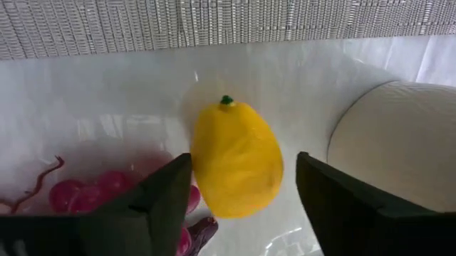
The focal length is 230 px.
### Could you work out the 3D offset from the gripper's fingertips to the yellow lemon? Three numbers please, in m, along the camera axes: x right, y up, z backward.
(-0.006, 0.005, 0.008)

